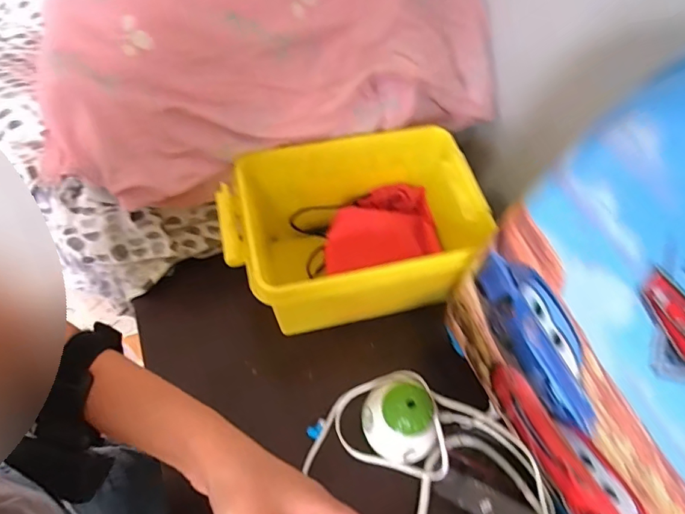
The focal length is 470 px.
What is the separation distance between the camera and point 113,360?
1.004ft

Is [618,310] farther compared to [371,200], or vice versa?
[371,200]

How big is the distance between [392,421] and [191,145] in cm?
37.3

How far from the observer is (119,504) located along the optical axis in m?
0.541

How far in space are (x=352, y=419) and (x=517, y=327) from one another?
9.84 inches

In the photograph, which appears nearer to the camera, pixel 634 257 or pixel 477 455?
pixel 634 257

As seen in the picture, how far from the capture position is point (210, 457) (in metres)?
0.281

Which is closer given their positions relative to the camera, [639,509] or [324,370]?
[639,509]

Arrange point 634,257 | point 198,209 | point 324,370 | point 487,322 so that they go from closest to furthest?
point 634,257 → point 487,322 → point 198,209 → point 324,370

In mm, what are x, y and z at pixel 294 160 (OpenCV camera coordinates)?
(-59, -119, 586)

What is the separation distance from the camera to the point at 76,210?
0.595 metres

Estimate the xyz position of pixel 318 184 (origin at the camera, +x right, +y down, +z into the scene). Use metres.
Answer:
(-0.032, -0.096, 0.628)

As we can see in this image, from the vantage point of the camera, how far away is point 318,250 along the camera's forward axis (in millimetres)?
688

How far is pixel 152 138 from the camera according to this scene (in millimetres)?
515

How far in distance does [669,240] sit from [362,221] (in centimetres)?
38.3

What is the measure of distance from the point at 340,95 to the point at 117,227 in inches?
12.59

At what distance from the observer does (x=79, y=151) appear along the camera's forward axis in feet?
1.679

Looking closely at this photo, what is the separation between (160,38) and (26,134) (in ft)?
0.889

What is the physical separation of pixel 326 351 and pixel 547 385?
1.312 feet

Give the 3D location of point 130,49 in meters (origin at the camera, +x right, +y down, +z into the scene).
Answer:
(-0.226, -0.222, 0.507)

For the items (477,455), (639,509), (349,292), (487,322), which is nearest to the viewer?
(639,509)

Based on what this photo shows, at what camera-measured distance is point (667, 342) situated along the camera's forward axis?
0.273m

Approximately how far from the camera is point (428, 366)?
693mm
